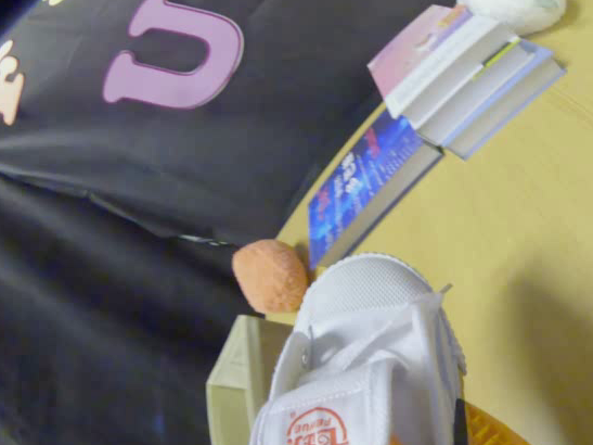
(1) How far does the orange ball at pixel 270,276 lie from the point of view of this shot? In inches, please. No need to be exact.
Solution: 24 inches
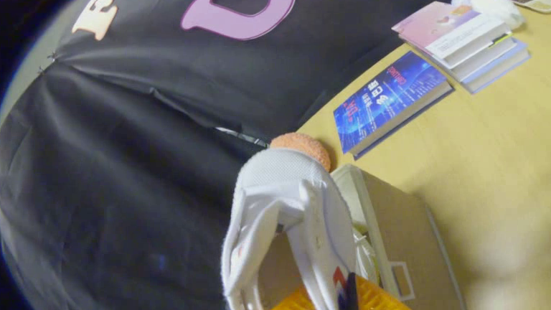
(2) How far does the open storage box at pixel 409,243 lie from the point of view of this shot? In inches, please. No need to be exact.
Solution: 7 inches
